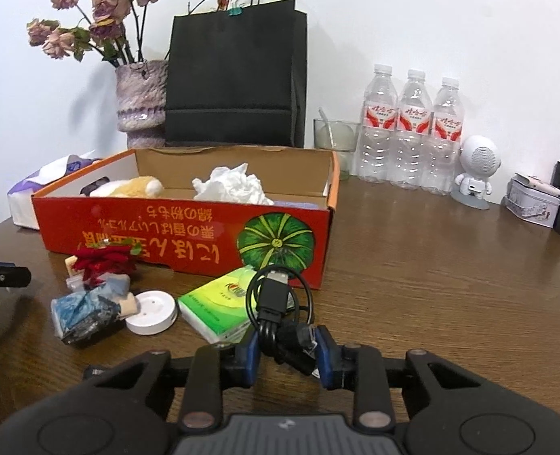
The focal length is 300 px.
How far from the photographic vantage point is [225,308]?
185mm

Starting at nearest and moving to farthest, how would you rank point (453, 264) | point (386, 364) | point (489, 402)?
point (489, 402)
point (386, 364)
point (453, 264)

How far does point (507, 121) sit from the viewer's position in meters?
0.45

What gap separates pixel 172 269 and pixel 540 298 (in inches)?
14.87

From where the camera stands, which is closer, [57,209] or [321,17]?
[57,209]

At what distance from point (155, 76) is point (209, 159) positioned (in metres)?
0.27

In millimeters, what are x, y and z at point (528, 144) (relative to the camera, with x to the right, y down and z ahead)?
(510, -191, 448)

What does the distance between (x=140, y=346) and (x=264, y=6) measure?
1.701ft

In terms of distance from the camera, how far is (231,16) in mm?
441

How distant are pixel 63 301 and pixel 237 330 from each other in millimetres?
129

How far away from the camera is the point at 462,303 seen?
22.3 cm

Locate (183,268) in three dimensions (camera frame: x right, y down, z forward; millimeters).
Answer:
(-85, 35, 252)

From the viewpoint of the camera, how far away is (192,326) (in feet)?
0.64

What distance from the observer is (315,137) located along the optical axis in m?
0.54

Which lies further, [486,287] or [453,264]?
[453,264]

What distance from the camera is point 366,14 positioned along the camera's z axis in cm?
45.5

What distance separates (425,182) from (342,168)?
0.532 feet

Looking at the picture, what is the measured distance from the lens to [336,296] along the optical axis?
23.3 cm

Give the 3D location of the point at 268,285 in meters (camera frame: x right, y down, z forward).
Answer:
(-0.005, 0.027, 0.140)

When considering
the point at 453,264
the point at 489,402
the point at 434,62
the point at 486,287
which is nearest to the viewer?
the point at 489,402

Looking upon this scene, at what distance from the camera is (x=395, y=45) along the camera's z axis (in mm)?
467

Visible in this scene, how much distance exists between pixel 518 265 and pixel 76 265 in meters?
0.47

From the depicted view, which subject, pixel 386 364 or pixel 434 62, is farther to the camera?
pixel 434 62
